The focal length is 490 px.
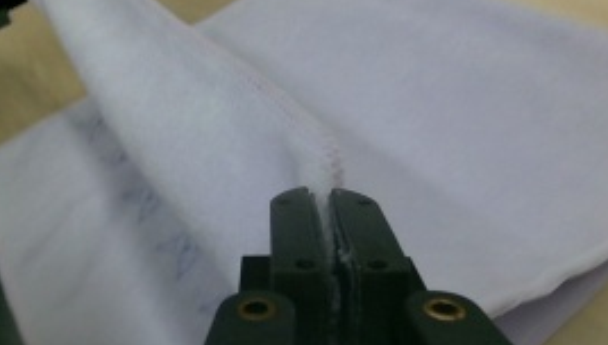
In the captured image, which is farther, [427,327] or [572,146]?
[572,146]

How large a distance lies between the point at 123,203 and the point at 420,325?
27.2 centimetres

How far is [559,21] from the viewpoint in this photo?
13.85 inches

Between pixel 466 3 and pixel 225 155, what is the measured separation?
286 millimetres

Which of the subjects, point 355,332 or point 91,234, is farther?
point 91,234

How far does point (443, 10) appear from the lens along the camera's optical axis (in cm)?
38.1

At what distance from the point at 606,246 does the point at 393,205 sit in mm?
99

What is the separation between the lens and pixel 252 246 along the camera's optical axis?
15.5 cm

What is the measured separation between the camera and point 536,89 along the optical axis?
311 millimetres

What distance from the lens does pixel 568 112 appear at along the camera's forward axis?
29.5 centimetres

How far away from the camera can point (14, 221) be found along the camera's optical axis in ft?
1.039

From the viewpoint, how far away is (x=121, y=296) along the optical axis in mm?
260

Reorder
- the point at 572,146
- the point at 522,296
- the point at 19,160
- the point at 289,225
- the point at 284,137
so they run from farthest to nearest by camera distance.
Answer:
the point at 19,160 > the point at 572,146 > the point at 522,296 > the point at 284,137 > the point at 289,225

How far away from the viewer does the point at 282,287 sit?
77 mm

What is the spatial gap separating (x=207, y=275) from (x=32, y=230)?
13.5 centimetres

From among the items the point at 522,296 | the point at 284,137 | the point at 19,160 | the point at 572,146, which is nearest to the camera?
the point at 284,137

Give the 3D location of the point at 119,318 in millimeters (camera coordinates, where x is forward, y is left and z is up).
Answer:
(250, 98, -77)

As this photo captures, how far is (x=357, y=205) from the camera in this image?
4.18 inches

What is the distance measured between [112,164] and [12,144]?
108 millimetres

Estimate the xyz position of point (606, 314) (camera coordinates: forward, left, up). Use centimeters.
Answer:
(21.6, -13.0, -6.2)

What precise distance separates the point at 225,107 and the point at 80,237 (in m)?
0.177

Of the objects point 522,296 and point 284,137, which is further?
point 522,296

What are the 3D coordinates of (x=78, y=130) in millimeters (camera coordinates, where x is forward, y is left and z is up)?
(366, 172, 32)
